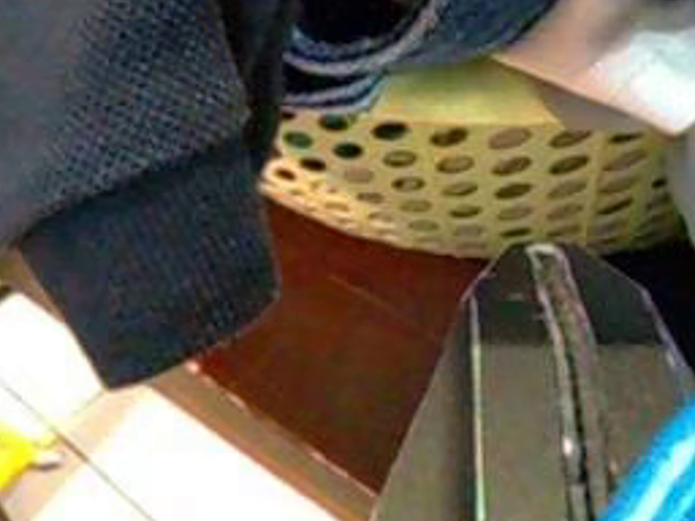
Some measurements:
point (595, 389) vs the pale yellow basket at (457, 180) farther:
the pale yellow basket at (457, 180)
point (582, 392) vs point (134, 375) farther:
point (134, 375)
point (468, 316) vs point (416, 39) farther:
point (416, 39)
